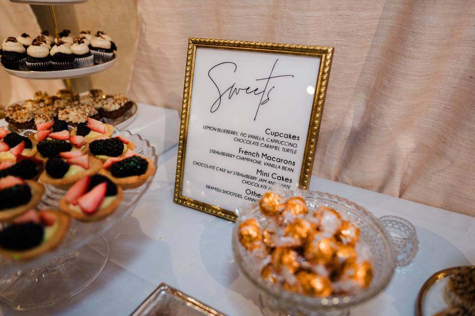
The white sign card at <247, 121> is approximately 18.6 centimeters in width.
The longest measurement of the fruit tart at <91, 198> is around 6.5 centimeters.
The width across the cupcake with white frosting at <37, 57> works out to 3.9 centimeters.
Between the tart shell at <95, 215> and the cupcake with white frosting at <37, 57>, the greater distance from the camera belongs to the cupcake with white frosting.
